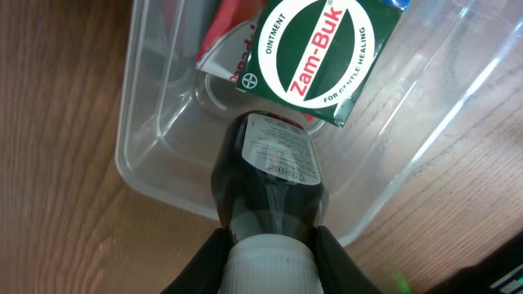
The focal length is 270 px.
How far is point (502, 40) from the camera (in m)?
0.182
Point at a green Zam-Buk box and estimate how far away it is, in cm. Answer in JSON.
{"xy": [322, 37], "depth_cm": 12.5}
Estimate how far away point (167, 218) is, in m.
0.282
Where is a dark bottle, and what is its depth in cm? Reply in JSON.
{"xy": [270, 193], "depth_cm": 9.3}
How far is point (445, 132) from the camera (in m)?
0.217
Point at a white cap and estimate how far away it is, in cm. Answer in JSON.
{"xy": [270, 268], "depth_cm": 7.0}
